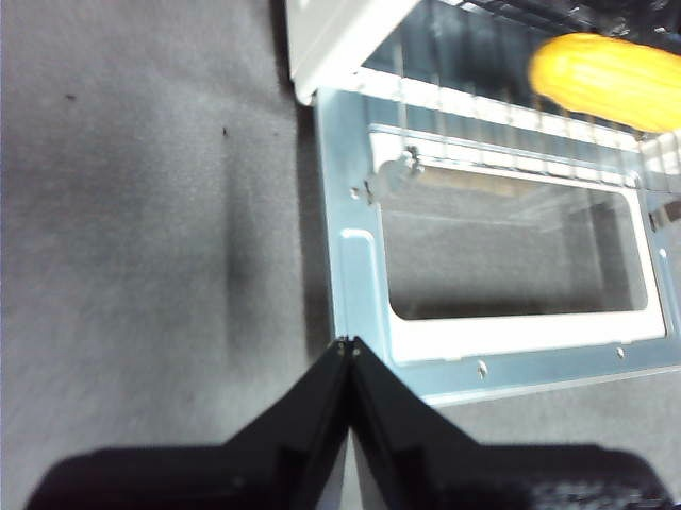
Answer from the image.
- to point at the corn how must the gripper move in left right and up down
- 6.0 in to the right, 2.7 in up
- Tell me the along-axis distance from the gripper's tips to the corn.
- 7.4 in
